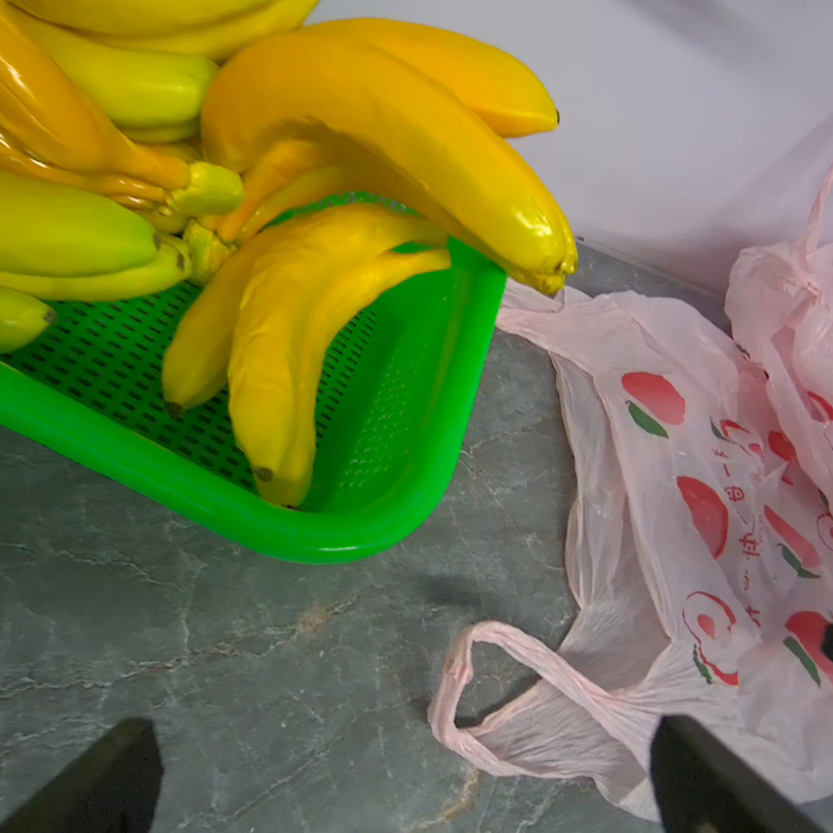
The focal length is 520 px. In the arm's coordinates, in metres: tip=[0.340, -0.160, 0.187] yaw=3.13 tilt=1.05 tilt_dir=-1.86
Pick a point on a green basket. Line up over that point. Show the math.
Green basket: at (374, 395)
Spot straight below the gripper: (228, 762)
Error right in the image ≈ 0.056 m
Error up in the image ≈ 0.187 m
Image right, in the arm's axes = (cos(yaw), sin(yaw)) = (cos(3.13), sin(3.13)) = (-1.000, 0.012)
Image up, in the arm's axes = (-sin(yaw), cos(yaw)) = (-0.012, -1.000)
Move = error right * image right + error up * image up = 0.056 * (-1.000, 0.012) + 0.187 * (-0.012, -1.000) = (-0.058, -0.186) m
New position = tip + move = (0.340, -0.160) + (-0.058, -0.186) = (0.282, -0.346) m
Distance to move = sqrt((-0.058)^2 + (-0.186)^2) = 0.195 m
Lined up to begin with (within 0.02 m)? 0.195 >= 0.02, so no
